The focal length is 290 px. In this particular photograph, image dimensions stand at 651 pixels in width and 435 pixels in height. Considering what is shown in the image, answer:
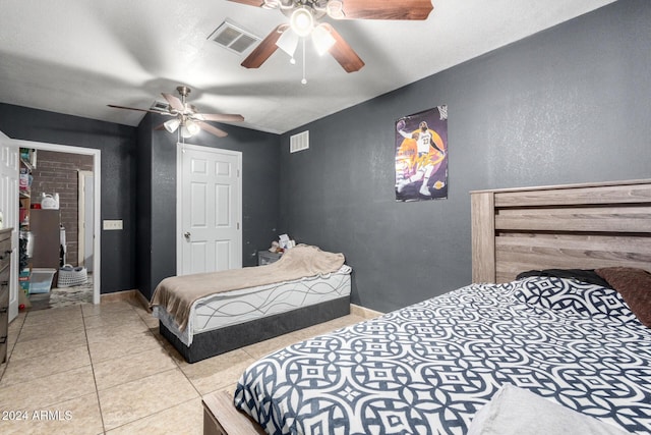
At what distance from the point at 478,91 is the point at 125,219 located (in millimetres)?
4613

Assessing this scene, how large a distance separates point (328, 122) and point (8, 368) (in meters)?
3.78

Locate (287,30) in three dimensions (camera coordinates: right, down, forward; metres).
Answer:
(-0.22, -1.06, 1.65)

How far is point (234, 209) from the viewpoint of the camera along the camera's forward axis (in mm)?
4305

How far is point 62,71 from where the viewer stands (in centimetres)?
265

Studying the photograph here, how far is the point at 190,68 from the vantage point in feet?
8.66

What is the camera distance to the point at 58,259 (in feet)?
16.0

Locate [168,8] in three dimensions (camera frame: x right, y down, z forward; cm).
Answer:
(-102, -135, 189)

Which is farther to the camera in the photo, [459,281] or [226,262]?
[226,262]

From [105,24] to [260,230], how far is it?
9.83 feet

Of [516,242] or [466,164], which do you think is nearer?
[516,242]

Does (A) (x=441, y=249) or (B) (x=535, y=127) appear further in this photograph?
(A) (x=441, y=249)

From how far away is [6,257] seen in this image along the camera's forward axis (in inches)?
91.2

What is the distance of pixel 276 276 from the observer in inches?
119

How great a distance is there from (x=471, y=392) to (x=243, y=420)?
2.49 ft

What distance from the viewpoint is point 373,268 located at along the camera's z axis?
130 inches

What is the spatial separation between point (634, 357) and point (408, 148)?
227 cm

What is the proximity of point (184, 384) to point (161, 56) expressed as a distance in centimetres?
256

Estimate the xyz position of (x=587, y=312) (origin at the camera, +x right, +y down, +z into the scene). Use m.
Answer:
(1.31, 0.47, 1.46)

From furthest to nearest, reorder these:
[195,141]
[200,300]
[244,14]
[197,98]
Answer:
1. [195,141]
2. [197,98]
3. [200,300]
4. [244,14]

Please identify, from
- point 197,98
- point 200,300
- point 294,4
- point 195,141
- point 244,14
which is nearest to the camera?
point 294,4

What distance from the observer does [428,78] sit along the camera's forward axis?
2795 millimetres

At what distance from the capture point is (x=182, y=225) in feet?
12.5
